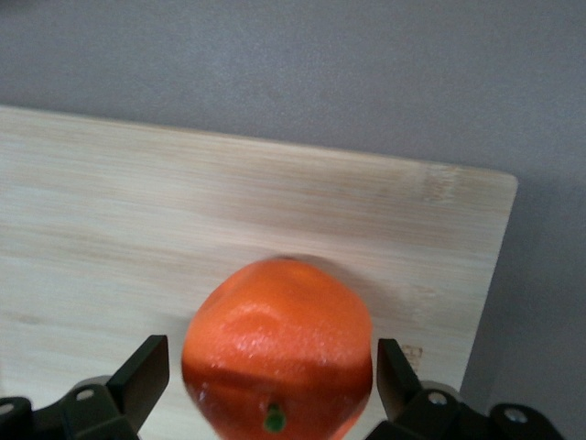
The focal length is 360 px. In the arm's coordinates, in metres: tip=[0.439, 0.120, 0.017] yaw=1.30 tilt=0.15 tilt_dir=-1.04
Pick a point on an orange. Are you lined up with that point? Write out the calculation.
Orange: pixel (277, 361)
Where the gripper would land: (273, 358)
Error right in the picture: about 0.008 m
Error up in the picture: about 0.024 m
Picture right, in the arm's axes = (cos(yaw), sin(yaw)) = (cos(1.30), sin(1.30)) = (0.267, 0.964)
Picture up, in the arm's axes = (-sin(yaw), cos(yaw)) = (-0.964, 0.267)
Move = error right * picture right + error up * picture up = 0.008 * (0.267, 0.964) + 0.024 * (-0.964, 0.267) = (-0.021, 0.014) m
Target = tip + move = (0.439, 0.120) + (-0.021, 0.014) = (0.418, 0.134) m
Distance to move = sqrt((-0.021)^2 + 0.014^2) = 0.025 m
Lined up (within 0.02 m)? 0.025 >= 0.02, so no
